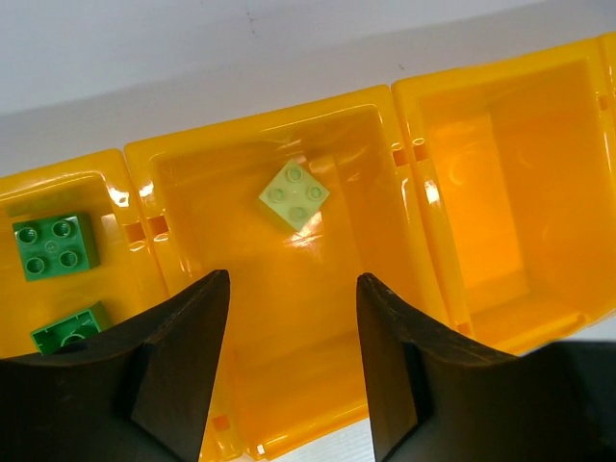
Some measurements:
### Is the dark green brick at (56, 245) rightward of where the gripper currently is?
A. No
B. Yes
A

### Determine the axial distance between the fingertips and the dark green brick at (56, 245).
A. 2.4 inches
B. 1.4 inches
B

